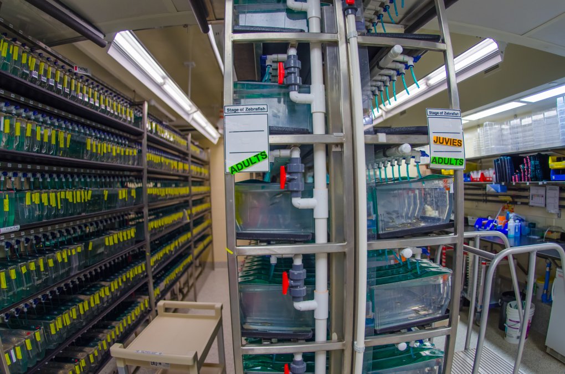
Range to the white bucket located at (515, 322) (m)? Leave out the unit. 2.66
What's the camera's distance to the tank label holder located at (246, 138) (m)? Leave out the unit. 1.15
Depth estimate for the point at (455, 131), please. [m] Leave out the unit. 1.26
